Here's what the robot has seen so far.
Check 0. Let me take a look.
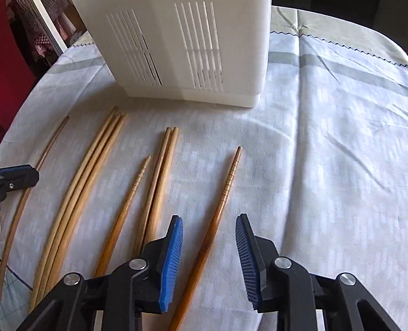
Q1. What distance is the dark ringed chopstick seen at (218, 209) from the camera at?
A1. 13.9 centimetres

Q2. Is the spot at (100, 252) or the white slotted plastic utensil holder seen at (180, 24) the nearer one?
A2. the white slotted plastic utensil holder seen at (180, 24)

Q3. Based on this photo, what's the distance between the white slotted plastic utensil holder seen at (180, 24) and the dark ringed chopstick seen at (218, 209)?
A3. 12.2 centimetres

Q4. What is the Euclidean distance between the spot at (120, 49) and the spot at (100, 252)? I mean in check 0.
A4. 15.5 centimetres

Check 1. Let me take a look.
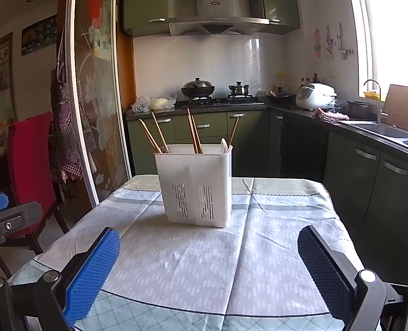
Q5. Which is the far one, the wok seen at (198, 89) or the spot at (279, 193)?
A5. the wok seen at (198, 89)

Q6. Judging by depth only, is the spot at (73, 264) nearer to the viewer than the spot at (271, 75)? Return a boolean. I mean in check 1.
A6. true

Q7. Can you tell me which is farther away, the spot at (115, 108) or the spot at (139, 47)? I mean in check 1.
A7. the spot at (139, 47)

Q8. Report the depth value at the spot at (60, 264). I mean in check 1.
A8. 32.7 centimetres

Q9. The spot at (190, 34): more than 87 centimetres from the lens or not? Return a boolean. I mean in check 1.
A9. true

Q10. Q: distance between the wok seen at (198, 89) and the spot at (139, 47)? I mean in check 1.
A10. 89.0 centimetres

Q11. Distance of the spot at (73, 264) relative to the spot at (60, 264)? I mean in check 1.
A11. 36.6 centimetres

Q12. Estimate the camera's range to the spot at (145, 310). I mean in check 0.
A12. 6.2 centimetres

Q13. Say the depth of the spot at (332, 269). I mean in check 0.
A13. 11.2 centimetres

